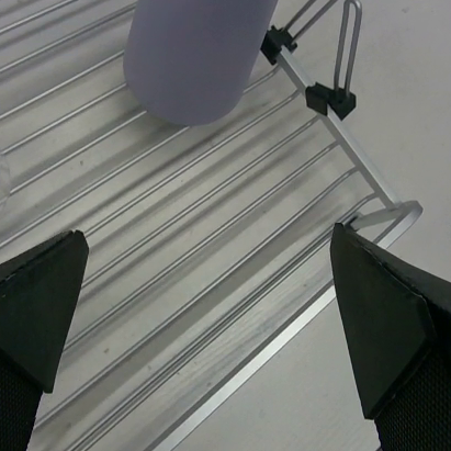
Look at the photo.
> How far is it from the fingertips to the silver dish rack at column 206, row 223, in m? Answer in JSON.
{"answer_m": 0.18}
